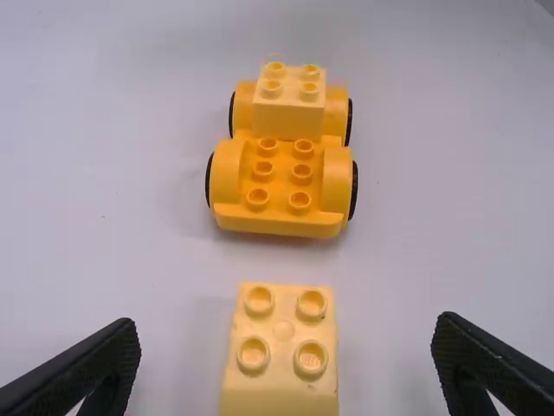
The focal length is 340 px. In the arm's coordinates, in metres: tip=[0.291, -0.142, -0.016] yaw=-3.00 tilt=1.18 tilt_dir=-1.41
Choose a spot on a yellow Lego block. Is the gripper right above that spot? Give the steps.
Yellow Lego block: pixel (281, 363)
Where the gripper would land: (286, 341)
Gap right in the picture ≈ -0.002 m
Gap up in the picture ≈ -0.006 m
Picture right, in the arm's axes = (cos(yaw), sin(yaw)) = (cos(-3.00), sin(-3.00)) = (-0.990, -0.141)
Picture up, in the arm's axes = (-sin(yaw), cos(yaw)) = (0.141, -0.990)
Move = gap right × picture right + gap up × picture up = -0.002 × (-0.990, -0.141) + (-0.006) × (0.141, -0.990) = (0.001, 0.006) m
Goal = tip + move = (0.291, -0.142) + (0.001, 0.006) = (0.292, -0.136) m
Distance to move = √(0.001² + 0.006²) = 0.006 m
Lined up (within 0.02 m)? 0.006 < 0.02, so yes
